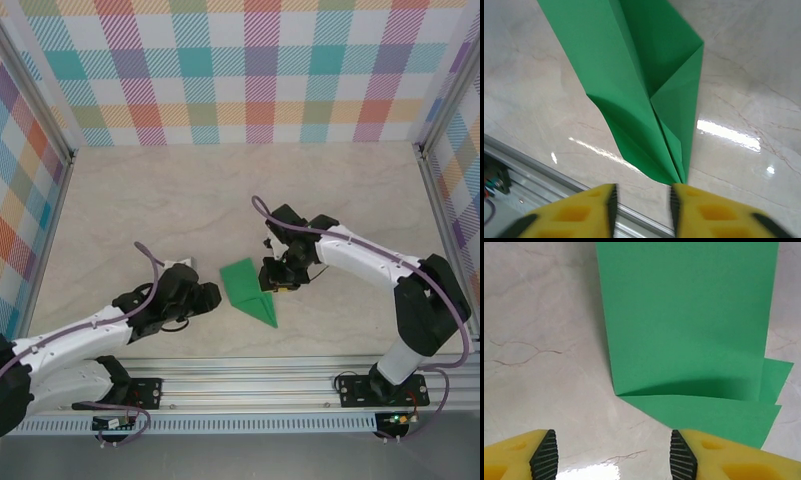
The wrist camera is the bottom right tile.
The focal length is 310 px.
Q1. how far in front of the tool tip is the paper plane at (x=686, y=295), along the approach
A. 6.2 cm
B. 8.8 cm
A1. B. 8.8 cm

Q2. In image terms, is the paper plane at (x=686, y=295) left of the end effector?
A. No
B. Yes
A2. A. No

